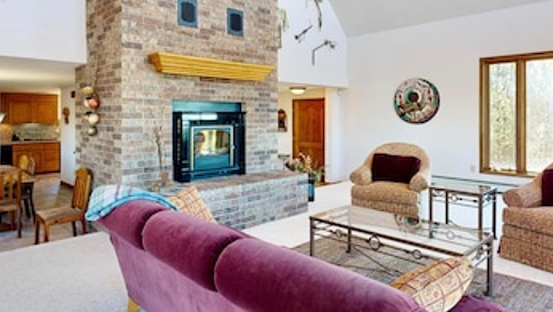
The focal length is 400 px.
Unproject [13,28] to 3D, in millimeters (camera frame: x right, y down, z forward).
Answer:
(-2721, -1323, 3910)

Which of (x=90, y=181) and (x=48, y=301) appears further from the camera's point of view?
(x=90, y=181)

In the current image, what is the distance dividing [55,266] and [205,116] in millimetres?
2283

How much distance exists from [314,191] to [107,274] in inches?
146

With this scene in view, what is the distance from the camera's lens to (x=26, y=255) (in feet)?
12.4

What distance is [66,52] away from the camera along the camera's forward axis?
442 centimetres

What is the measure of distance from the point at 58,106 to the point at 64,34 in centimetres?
634

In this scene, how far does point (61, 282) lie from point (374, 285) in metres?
2.90

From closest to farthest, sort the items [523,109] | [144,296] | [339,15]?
[144,296] < [523,109] < [339,15]

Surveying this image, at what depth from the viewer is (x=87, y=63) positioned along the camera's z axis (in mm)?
4653

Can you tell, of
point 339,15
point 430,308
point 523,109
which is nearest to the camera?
point 430,308

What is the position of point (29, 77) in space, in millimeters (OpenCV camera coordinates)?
(-3954, -1260, 6141)

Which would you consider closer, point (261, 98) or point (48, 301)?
point (48, 301)

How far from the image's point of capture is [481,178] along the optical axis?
22.9 feet

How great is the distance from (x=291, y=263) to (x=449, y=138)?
665cm

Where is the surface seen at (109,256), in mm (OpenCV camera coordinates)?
(-1557, 912, 3771)

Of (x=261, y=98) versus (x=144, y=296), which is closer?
(x=144, y=296)

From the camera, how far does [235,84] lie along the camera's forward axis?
520 centimetres

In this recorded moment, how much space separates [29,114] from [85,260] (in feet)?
24.3

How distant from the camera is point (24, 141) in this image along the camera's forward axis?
9.24m

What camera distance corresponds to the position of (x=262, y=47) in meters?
5.47

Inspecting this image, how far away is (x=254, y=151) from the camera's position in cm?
547

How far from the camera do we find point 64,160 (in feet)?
27.1
